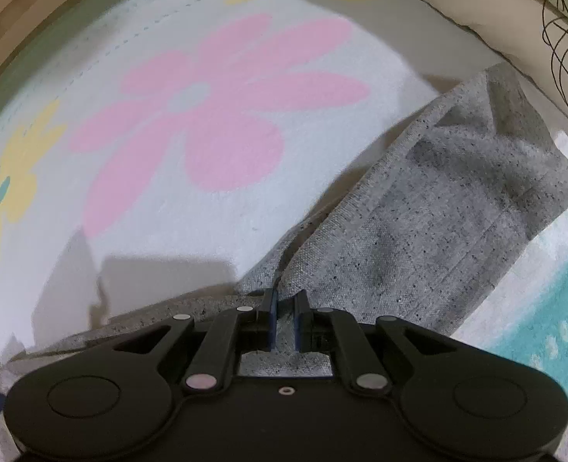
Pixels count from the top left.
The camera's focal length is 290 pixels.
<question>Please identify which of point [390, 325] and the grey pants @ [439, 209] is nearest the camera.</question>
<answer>Point [390, 325]</answer>
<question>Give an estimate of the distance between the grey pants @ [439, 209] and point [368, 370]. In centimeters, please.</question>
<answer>About 11.6 cm</answer>
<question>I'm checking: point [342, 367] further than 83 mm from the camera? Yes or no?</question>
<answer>No</answer>
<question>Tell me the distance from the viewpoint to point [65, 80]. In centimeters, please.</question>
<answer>About 25.8 cm</answer>
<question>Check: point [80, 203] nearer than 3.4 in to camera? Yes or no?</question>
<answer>No</answer>
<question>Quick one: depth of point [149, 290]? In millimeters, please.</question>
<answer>About 153 mm</answer>
